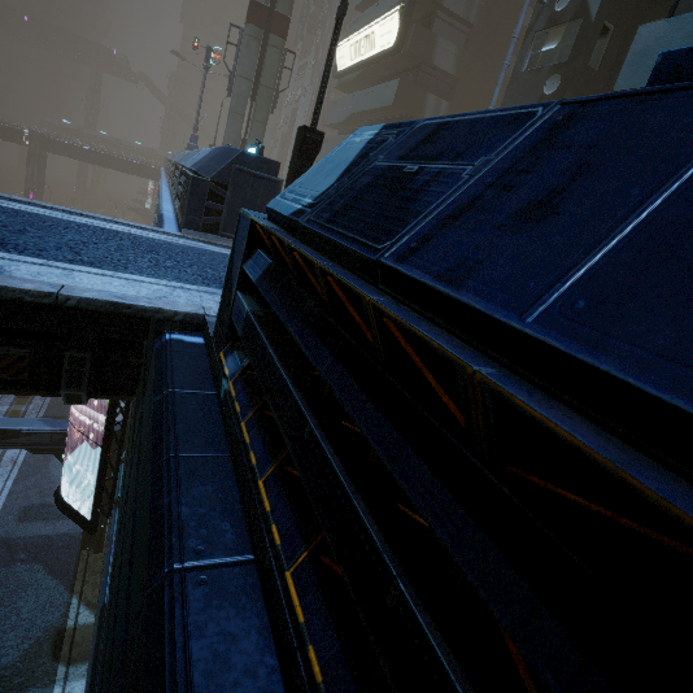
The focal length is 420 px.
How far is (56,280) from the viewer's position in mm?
4017

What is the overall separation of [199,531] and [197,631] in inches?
18.2

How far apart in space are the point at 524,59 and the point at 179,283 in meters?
16.3

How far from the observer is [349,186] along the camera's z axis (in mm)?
2184

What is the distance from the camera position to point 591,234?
3.10ft

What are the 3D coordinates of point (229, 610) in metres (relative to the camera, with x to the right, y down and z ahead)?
(-0.46, 1.02, 1.69)

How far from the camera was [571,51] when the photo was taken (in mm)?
12922

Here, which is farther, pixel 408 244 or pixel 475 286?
pixel 408 244

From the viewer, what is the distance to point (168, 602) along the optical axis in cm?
167

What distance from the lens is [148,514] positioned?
2.14 meters

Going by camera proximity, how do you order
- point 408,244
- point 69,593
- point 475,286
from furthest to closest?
1. point 69,593
2. point 408,244
3. point 475,286

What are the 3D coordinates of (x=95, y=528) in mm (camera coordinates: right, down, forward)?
(-5967, 4290, 10222)

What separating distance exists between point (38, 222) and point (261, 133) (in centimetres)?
1997

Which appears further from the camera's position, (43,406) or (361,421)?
(43,406)

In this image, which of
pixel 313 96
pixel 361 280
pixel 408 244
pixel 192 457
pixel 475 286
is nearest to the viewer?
pixel 475 286

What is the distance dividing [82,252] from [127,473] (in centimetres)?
279

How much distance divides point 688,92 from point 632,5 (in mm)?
17581

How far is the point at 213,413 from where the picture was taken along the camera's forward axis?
2927 mm

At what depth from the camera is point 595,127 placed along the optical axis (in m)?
1.23

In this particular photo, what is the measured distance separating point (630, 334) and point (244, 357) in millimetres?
2605

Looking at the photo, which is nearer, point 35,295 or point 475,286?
point 475,286

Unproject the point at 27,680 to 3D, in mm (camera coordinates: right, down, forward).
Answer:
(-8187, 8532, 11334)

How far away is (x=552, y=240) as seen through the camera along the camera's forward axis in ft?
3.30
